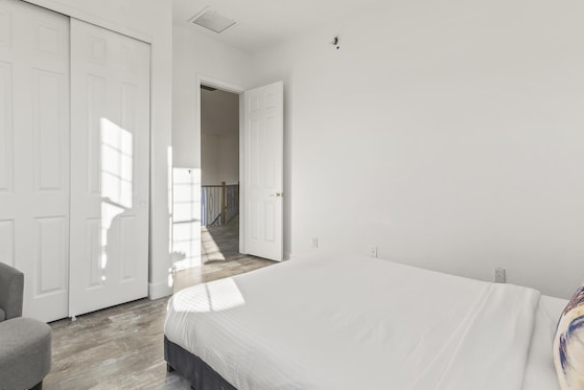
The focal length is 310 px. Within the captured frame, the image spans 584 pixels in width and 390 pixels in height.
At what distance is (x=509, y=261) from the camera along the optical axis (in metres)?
2.66

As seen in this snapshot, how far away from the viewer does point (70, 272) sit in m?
2.49

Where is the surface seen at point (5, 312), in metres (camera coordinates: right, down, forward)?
(-1.54, 0.63, 1.65)

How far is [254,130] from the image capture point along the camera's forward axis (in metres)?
4.53

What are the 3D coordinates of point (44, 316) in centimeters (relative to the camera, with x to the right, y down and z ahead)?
(-194, 94, 240)

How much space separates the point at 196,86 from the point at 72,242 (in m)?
2.41

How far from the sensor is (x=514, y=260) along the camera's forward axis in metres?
2.63

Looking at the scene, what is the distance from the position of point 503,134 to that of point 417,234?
1187 millimetres

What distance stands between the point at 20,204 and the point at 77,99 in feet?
2.99

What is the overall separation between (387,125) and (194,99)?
2.43m

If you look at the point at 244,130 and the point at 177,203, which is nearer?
the point at 177,203

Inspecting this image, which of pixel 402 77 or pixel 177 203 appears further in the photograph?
pixel 177 203

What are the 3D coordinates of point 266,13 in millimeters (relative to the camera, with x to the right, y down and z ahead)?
(-295, -2130, 3567)

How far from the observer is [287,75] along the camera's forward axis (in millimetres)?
4270

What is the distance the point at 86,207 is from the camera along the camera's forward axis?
8.37 ft

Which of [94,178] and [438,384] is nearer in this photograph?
[438,384]

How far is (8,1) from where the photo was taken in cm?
218

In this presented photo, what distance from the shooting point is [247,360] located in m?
1.17

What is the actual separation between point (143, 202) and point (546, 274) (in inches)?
139

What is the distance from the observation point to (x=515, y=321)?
132 cm

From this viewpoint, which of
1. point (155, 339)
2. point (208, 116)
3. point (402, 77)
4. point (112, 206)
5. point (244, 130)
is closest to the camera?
point (155, 339)

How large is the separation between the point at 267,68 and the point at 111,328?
3722mm

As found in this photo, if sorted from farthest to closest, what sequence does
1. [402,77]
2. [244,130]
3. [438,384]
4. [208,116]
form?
[208,116] > [244,130] > [402,77] > [438,384]
